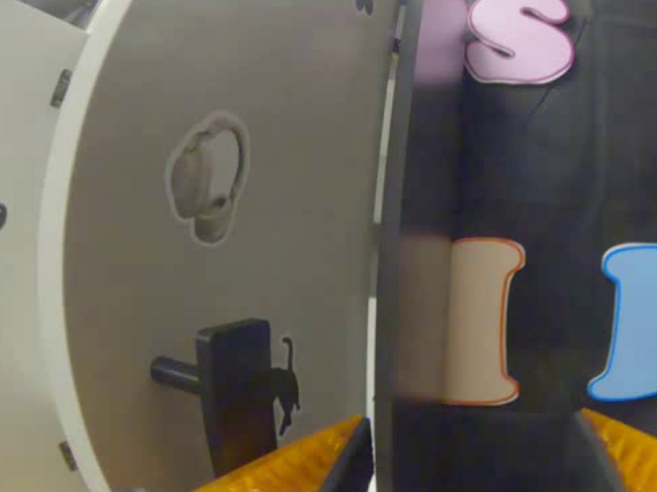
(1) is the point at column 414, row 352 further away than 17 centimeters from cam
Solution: Yes
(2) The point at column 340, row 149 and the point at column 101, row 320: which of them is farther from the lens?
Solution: The point at column 340, row 149
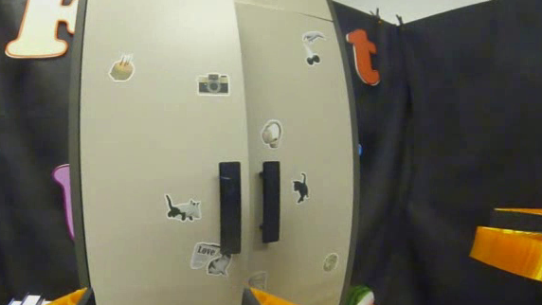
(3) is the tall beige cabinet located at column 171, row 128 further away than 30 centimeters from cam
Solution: Yes
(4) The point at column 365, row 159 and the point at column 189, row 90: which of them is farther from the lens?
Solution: The point at column 365, row 159
